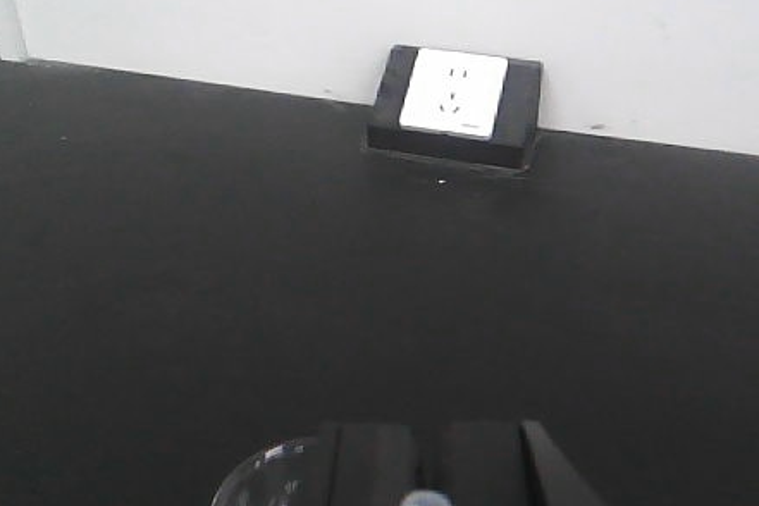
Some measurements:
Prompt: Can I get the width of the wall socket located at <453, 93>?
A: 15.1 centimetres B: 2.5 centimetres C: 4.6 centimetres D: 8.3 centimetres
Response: D: 8.3 centimetres

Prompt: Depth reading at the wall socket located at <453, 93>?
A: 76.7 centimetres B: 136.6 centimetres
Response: A: 76.7 centimetres

